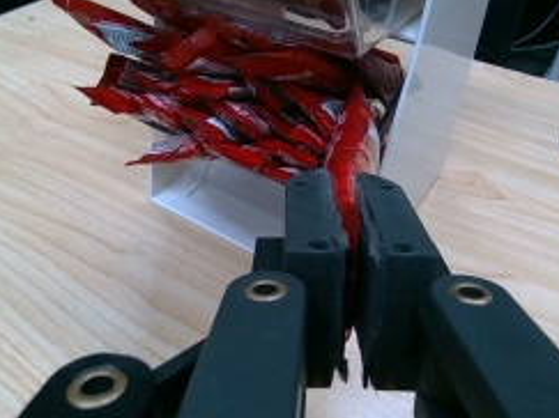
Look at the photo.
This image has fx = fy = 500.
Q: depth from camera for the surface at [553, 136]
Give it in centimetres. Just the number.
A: 35.2
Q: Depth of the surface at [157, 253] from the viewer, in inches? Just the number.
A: 10.8
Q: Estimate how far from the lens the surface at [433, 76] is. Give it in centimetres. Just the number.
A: 21.7
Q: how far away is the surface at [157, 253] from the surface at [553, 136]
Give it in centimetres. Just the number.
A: 28.5
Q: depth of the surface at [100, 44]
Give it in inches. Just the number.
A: 18.1
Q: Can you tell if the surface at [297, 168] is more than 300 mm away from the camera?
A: Nope.
